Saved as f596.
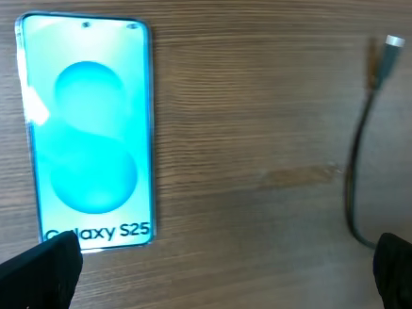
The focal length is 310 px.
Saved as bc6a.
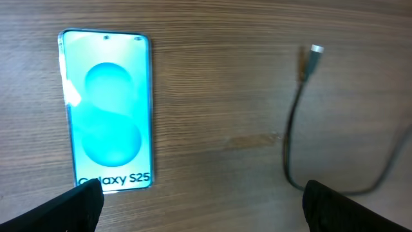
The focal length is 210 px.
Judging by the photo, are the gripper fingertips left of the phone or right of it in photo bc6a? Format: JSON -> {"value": "right"}
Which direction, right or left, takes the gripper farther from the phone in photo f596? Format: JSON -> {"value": "right"}
